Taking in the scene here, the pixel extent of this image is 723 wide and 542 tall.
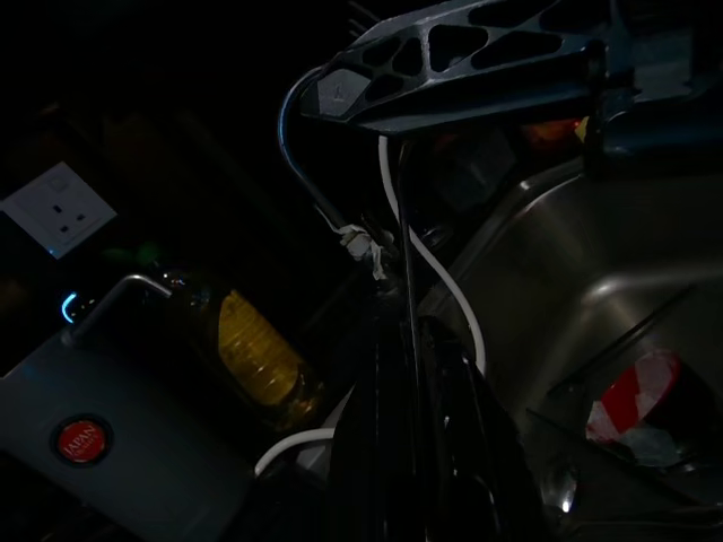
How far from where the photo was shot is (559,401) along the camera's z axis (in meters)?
0.563

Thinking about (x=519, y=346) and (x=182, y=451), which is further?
(x=519, y=346)

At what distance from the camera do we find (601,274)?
637 mm

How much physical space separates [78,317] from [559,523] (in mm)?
494

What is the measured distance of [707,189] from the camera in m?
0.512

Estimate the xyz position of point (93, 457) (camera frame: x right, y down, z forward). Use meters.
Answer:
(-0.231, 0.157, 0.380)

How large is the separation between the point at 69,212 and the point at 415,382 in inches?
21.22

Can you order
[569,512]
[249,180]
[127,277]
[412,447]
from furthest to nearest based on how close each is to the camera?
[249,180], [569,512], [127,277], [412,447]

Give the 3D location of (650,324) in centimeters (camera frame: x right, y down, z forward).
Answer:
(35.4, 6.7, 57.1)

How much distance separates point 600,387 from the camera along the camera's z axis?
1.787 ft

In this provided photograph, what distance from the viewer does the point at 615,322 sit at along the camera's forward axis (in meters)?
0.614

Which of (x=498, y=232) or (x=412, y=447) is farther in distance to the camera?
(x=498, y=232)

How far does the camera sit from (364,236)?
0.584m

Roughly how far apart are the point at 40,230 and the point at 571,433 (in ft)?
2.034

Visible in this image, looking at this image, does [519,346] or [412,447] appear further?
[519,346]

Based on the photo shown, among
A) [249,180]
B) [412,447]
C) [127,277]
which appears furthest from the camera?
[249,180]

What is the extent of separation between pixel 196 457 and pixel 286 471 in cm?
8.8

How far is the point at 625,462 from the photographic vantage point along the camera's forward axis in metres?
0.448

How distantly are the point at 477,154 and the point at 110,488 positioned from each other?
0.610 m

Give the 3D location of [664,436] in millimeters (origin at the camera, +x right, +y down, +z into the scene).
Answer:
(260, 145, 398)

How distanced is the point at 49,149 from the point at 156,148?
4.29 inches

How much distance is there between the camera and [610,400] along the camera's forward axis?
49.7 cm

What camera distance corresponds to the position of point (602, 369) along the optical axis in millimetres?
565
